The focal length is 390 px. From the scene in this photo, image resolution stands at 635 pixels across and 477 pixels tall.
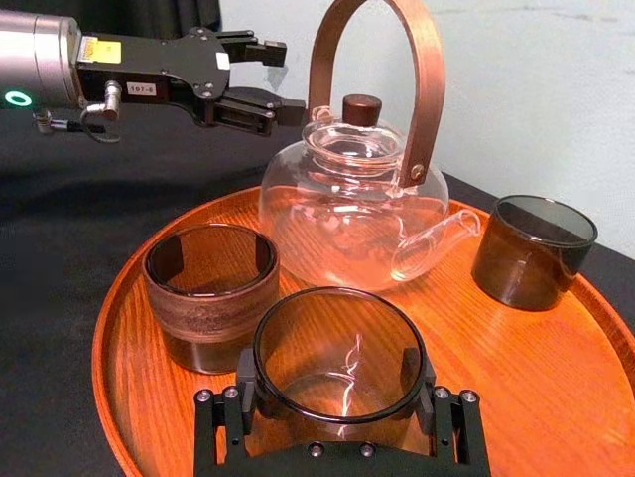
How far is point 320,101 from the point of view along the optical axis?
313 millimetres

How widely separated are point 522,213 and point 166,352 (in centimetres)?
26.8

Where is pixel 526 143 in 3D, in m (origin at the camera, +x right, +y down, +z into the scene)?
(0.218, -0.106, 0.409)

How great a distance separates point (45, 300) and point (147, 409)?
0.419ft

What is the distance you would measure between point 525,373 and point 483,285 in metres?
0.07

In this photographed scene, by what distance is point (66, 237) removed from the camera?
32.6 cm

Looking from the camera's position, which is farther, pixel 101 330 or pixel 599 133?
pixel 599 133

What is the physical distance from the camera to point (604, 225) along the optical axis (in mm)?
371

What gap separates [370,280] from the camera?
0.858ft

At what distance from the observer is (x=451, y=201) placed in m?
0.38

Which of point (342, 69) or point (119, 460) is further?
point (342, 69)

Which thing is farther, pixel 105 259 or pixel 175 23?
pixel 175 23

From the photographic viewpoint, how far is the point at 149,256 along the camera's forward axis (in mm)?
210

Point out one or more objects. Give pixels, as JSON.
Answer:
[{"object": "glass", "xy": [337, 302]}, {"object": "clear teapot", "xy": [348, 188]}]

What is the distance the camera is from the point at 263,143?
53.3 centimetres

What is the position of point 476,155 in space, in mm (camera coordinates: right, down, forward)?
(185, -105, 459)

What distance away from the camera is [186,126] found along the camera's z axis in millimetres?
575

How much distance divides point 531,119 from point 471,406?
1.153 feet
